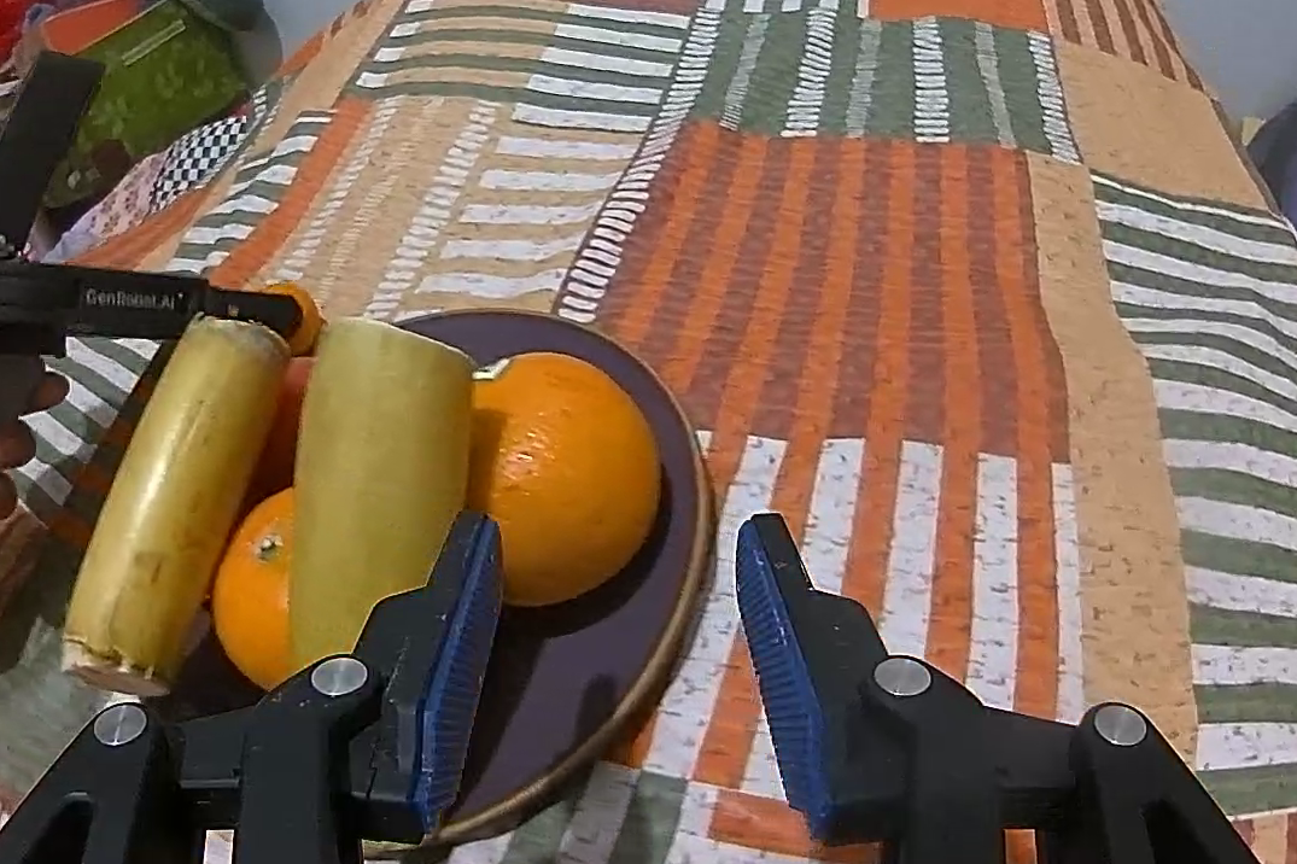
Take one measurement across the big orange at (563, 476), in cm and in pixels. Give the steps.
Real size ≈ 6.0 cm
Opposite edges: (516, 357), (605, 580)
Apparent size = sqrt((605 - 516)^2 + (580 - 357)^2) = 240 px
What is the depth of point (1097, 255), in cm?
26.5
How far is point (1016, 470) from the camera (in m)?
0.195
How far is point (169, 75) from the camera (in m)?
1.262
